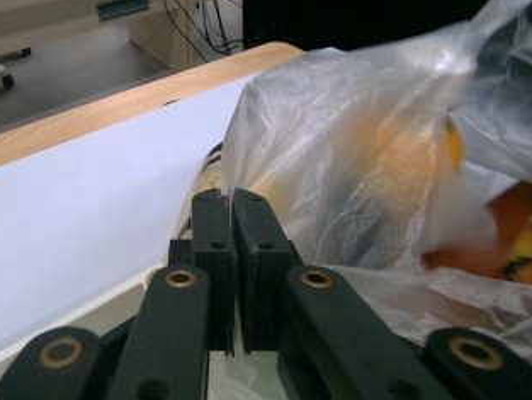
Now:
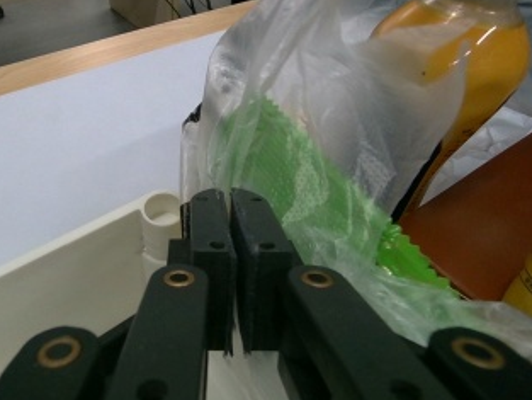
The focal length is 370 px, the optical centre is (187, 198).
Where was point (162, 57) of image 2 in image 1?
[173, 111]
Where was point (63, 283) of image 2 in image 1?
hidden
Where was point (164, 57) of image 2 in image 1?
[175, 111]
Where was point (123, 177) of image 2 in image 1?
[137, 233]
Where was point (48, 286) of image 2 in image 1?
hidden
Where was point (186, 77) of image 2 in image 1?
[194, 131]
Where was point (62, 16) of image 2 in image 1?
[84, 50]
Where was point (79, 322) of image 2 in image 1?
hidden
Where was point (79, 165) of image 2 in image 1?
[98, 222]
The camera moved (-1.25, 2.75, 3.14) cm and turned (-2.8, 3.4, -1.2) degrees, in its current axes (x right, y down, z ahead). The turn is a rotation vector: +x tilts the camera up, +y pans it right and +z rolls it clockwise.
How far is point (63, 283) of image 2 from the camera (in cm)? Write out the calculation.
Match in image 1: hidden, so can't triangulate
Depth by eye: about 14.1 cm
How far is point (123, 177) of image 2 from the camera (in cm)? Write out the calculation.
Match in image 1: (137, 233)
Lens distortion: small
With the camera's turn undone = (137, 233) rotated by (2.8, -3.4, 1.2) degrees = (114, 214)
Parallax in y = 214 - 177 = 37 px
Pixels from centre = 214 - 198 = 16 px
Depth = (focal length * move down - pixels from centre * move ahead) / parallax = (370 * 2.75 - 16 * 3.14) / 37 = (1017.5 - 50.24) / 37 = 967.26 / 37 = 26.1 cm
